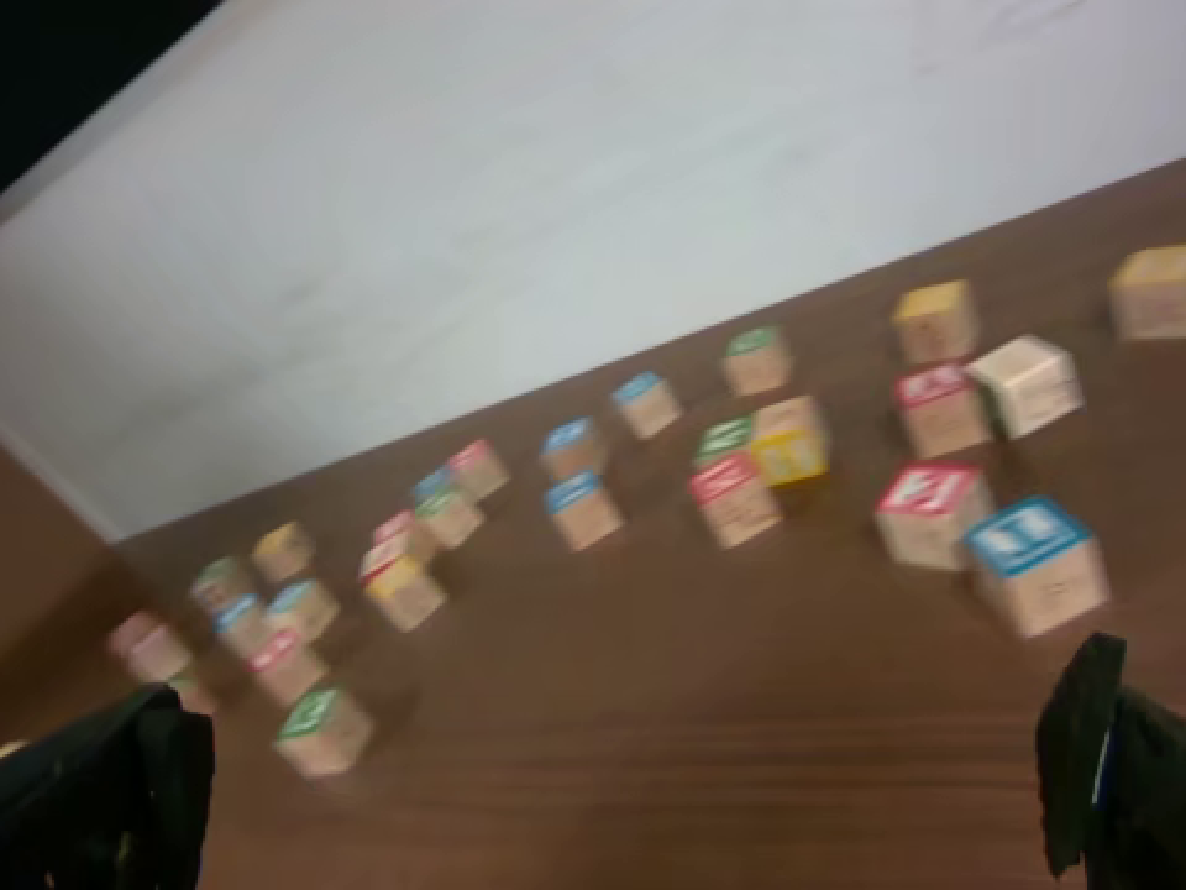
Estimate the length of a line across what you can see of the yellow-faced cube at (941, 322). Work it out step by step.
Real size ≈ 4.3 cm
Endpoints: (899, 333), (975, 314)
Size in pixels = √((975 − 899)² + (333 − 314)²) = 78 px
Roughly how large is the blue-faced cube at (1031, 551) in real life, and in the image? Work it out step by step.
Real size ≈ 4.1 cm
Endpoints: (1009, 507), (1065, 618)
Size in pixels = √((1065 − 1009)² + (618 − 507)²) = 124 px
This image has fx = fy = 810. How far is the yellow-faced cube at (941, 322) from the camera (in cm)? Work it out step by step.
Depth = focal length × real size ÷ size in pixels = 810 × 4.3 ÷ 78 = 44.7 cm
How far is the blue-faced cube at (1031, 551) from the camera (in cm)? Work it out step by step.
Depth = focal length × real size ÷ size in pixels = 810 × 4.1 ÷ 124 = 26.8 cm
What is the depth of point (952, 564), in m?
0.32
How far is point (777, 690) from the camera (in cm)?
31.8
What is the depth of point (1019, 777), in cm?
24.4
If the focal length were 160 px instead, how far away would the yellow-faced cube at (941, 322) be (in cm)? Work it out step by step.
Depth = focal length × real size ÷ size in pixels = 160 × 4.3 ÷ 78 = 8.8 cm
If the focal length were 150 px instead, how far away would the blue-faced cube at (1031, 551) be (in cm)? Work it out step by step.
Depth = focal length × real size ÷ size in pixels = 150 × 4.1 ÷ 124 = 5.0 cm
